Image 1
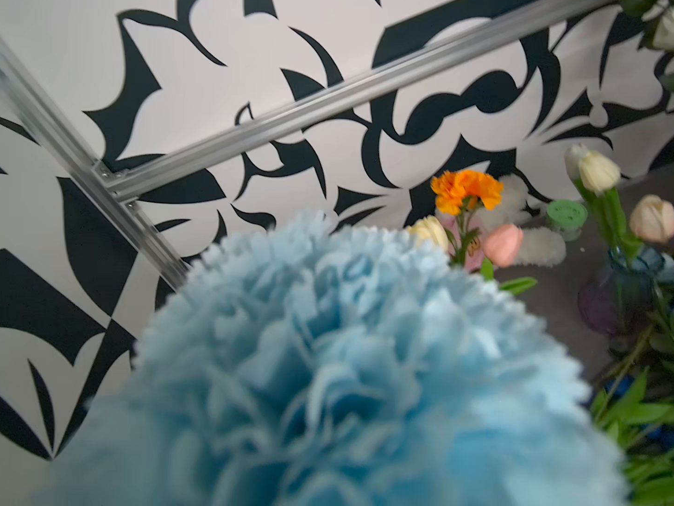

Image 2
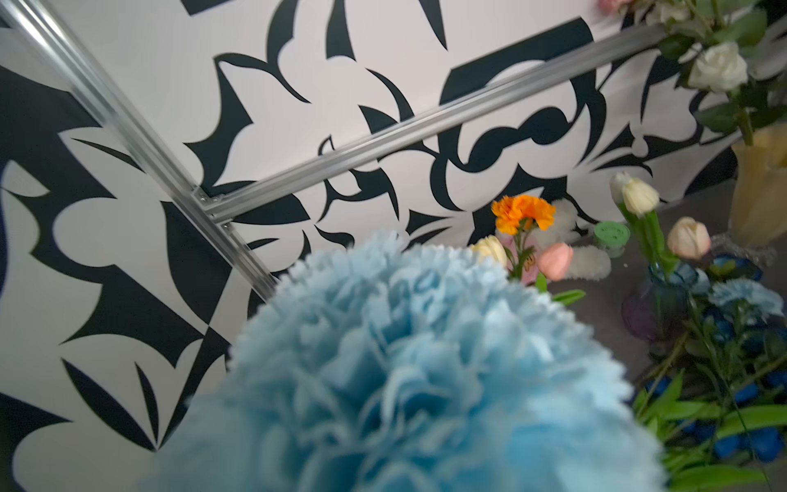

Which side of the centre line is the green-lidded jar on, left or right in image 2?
right
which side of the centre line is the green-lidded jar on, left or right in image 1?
right
